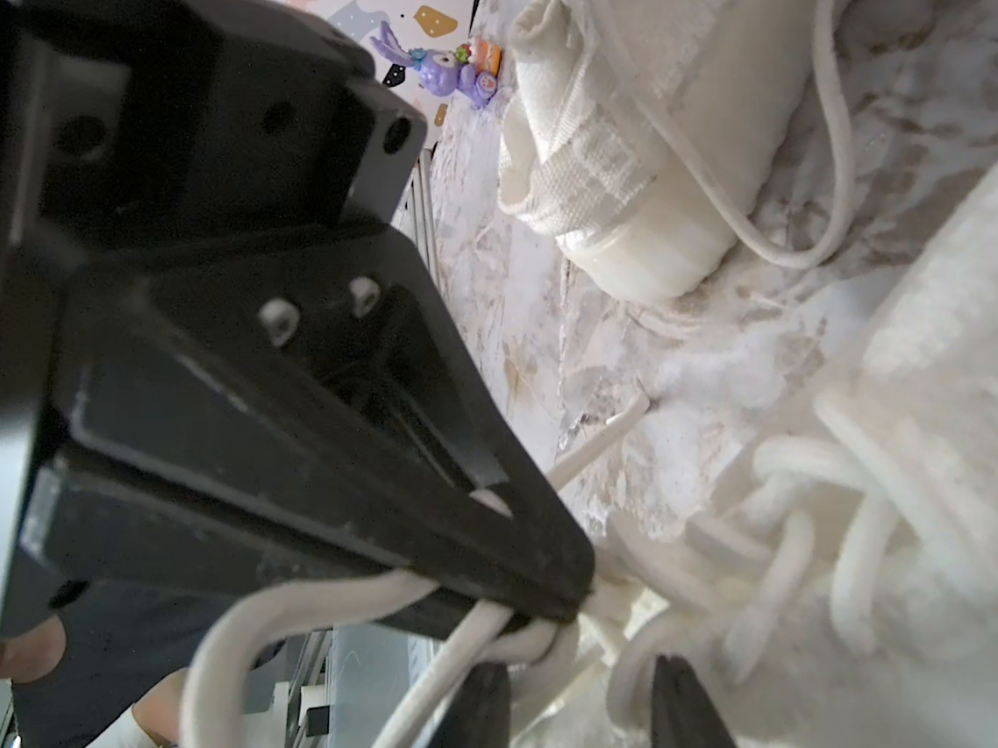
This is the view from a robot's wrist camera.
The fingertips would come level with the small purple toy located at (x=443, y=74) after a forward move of 412 mm.
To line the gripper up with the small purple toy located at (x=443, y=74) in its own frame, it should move 105 mm left and 65 mm up.
